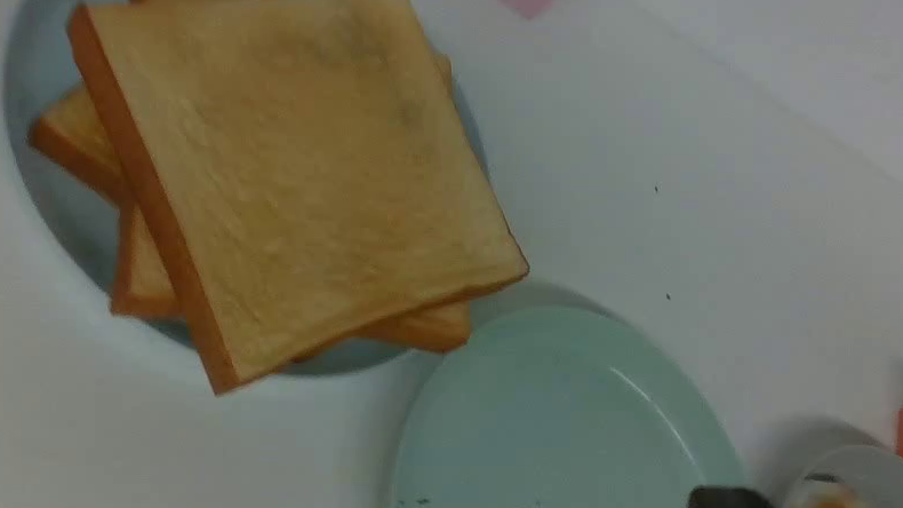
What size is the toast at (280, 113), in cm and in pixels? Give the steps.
Physical size ≈ 10.4 cm
Edges: (233, 0), (368, 324)
Apparent size = sqrt((368 - 233)^2 + (324 - 0)^2) = 351 px
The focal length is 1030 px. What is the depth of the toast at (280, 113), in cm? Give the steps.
Depth = focal length * physical size / apparent size = 1030 * 10.4 / 351 = 30.5 cm
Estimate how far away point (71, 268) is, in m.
0.319
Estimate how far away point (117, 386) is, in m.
0.315
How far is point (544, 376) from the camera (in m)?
0.422
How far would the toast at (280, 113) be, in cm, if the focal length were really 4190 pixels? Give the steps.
Depth = focal length * physical size / apparent size = 4190 * 10.4 / 351 = 124.1 cm
